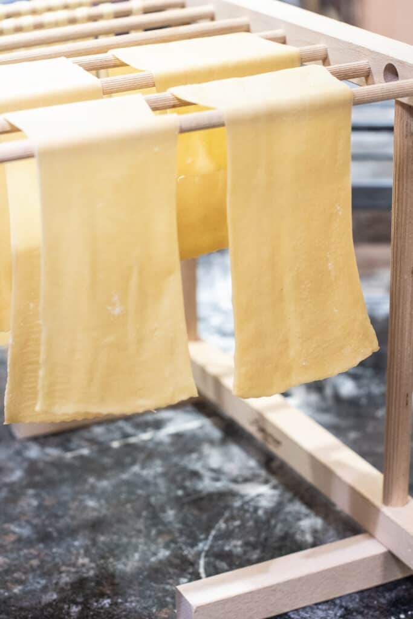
how wide would u say the thin rolled dough at [289, 229] is
A: 2.2 cm
B: 4.7 cm
C: 10.4 cm
Answer: C
how wide would u say the lasagna noodle at [107, 261] is
A: 11.3 cm
B: 5.3 cm
Answer: A
What distance is there between the lasagna noodle at [107, 261] and the thin rolled dough at [289, 229]?
A: 16.7 cm
B: 33.4 cm
Answer: A
The lasagna noodle at [107, 261] — depth?
A: 55.8 cm
B: 222.4 cm
C: 111.4 cm
D: 444.1 cm
Answer: C
